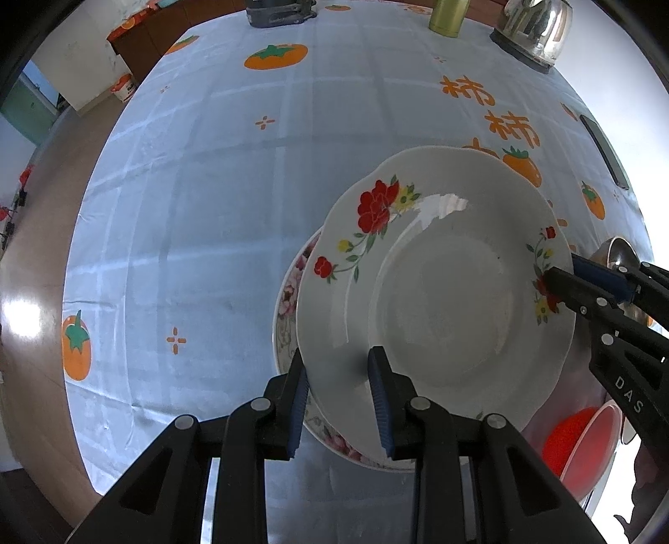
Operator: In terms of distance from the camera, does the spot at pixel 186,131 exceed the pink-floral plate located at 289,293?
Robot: Yes
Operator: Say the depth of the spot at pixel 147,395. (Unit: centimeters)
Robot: The depth of the spot at pixel 147,395 is 16.8 cm.
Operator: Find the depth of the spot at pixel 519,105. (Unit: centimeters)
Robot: The distance from the camera to the spot at pixel 519,105 is 22.6 cm.
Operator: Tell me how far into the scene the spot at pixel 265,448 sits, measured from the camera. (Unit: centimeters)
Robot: From the lens, the spot at pixel 265,448 is about 6.2 cm away.
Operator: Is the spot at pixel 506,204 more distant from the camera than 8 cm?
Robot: Yes
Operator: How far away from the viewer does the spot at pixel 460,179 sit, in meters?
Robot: Measured from the camera, the spot at pixel 460,179 is 0.112 m away.
